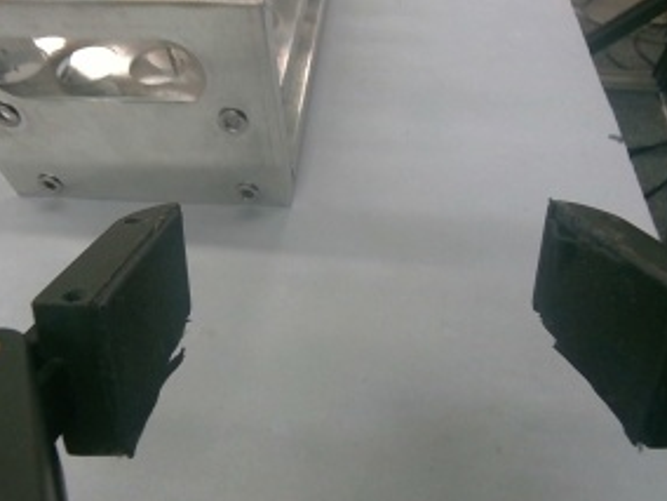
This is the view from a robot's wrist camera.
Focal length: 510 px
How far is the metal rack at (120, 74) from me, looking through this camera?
5.7 in

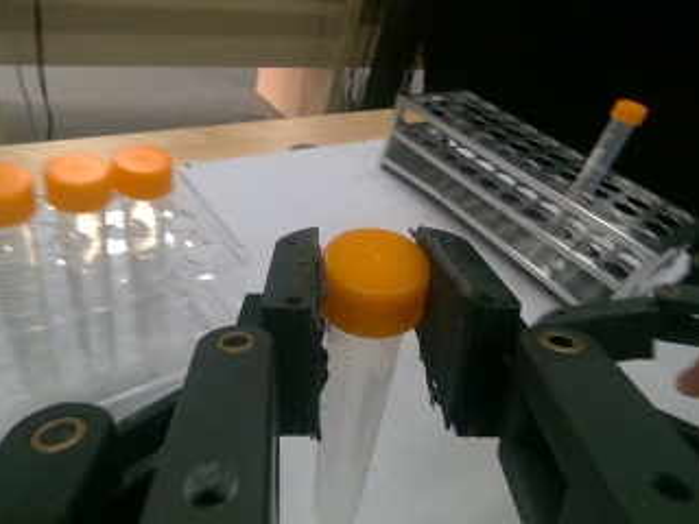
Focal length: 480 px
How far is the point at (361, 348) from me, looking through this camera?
4.0 in

